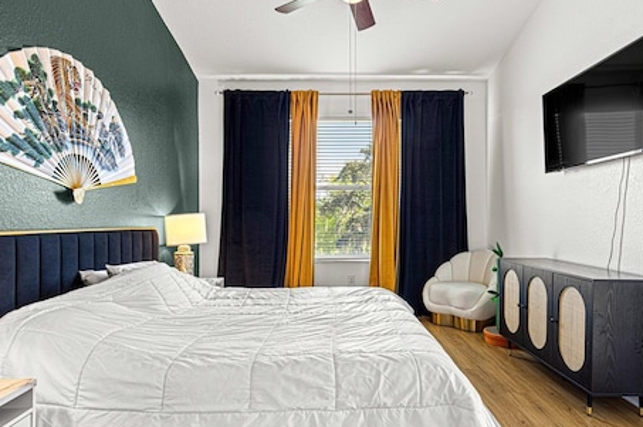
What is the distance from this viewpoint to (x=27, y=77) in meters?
2.23

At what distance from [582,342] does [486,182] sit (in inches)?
119

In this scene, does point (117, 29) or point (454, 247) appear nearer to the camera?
point (117, 29)

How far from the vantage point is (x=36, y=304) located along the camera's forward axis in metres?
2.02

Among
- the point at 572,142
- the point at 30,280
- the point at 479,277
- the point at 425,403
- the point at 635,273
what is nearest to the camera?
the point at 425,403

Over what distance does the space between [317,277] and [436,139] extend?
2.02 m

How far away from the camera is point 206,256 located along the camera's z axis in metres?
5.30

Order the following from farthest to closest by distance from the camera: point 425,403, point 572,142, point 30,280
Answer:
point 572,142, point 30,280, point 425,403

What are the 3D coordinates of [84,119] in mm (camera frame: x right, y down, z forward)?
(-1324, -524, 2718)

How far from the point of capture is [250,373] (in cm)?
176

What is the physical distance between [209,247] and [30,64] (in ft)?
10.6

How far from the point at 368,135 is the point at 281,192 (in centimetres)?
118

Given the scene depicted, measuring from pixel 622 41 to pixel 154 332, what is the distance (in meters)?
3.01

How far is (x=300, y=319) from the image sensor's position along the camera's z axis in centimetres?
248

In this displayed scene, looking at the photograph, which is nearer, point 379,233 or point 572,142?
point 572,142

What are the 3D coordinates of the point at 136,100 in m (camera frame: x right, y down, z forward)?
(-1.35, -0.83, 3.56)

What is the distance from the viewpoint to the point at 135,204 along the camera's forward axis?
11.5ft

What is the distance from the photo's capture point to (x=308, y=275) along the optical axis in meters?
5.18

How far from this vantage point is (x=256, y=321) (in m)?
2.46

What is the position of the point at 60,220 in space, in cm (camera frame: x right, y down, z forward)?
(-136, 4, 254)

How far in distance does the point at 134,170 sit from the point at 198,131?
6.38 ft

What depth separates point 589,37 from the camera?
3103 millimetres

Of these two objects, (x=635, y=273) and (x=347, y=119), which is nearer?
(x=635, y=273)
